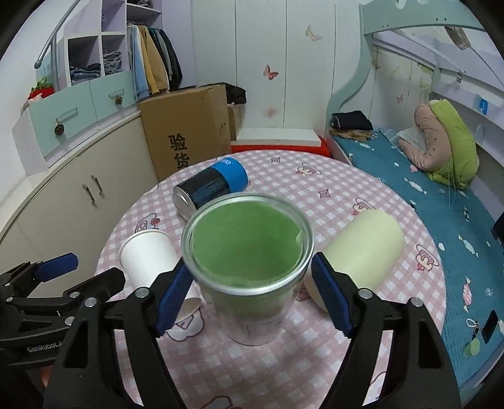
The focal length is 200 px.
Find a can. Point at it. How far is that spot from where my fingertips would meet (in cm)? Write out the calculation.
Where the fingertips would meet: at (253, 258), depth ≈ 12.9 cm
Can: at (226, 176), depth ≈ 28.7 cm
Forward = object depth − fingertip depth = 28.7 − 12.9 = 15.8 cm
Right of the fingertips ≈ -3.8 cm
Down from the fingertips ≈ -7.8 cm
Total distance = √(forward² + right² + down²) = √(15.8² + (-3.8)² + (-7.8)²) = 18.0 cm
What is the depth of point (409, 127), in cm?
133.1
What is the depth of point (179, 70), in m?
1.16
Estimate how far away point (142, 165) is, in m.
1.00
